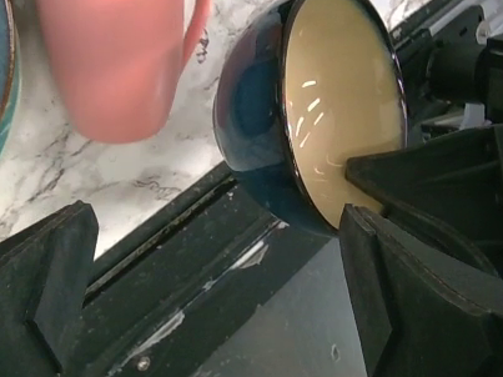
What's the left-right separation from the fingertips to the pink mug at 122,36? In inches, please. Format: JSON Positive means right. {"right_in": -2.1}
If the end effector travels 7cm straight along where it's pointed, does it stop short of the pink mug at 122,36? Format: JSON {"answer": true}
